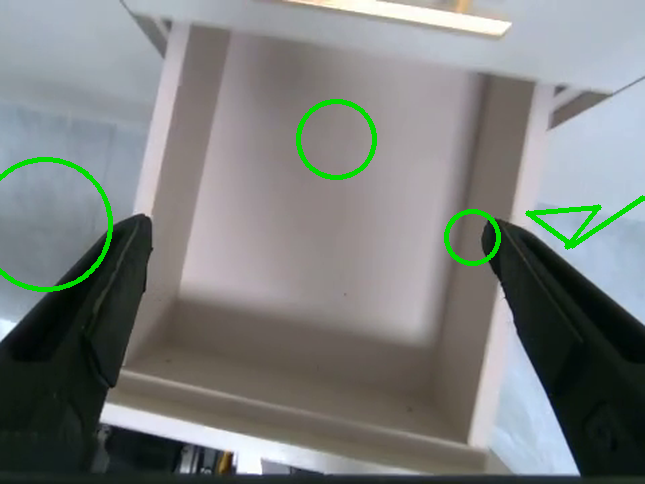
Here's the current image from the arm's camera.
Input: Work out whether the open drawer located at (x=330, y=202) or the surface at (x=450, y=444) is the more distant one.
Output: The open drawer located at (x=330, y=202)
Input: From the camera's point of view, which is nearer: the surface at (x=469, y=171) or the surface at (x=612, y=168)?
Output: The surface at (x=469, y=171)
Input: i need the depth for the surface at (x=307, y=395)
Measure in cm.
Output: 44.6 cm
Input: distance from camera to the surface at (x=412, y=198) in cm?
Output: 56.5 cm
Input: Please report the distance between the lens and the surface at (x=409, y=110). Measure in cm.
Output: 57.2 cm
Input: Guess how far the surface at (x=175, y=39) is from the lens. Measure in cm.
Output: 40.7 cm
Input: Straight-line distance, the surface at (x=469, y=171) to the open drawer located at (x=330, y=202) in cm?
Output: 17.2 cm
